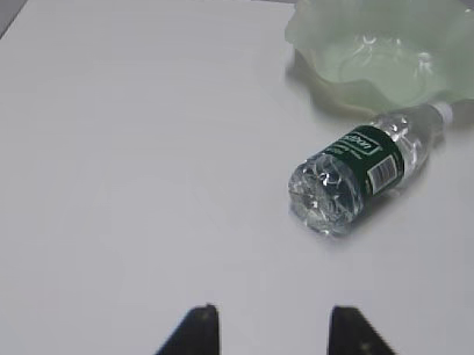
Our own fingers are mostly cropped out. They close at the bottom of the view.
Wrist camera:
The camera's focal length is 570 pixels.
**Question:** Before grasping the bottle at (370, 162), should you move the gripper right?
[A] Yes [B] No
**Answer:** A

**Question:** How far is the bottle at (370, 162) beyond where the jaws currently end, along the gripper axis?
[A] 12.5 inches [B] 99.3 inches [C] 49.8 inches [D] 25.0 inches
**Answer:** A

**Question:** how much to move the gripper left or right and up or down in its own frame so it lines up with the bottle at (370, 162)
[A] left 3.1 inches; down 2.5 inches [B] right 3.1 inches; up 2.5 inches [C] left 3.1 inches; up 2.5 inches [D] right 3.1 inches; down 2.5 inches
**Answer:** D

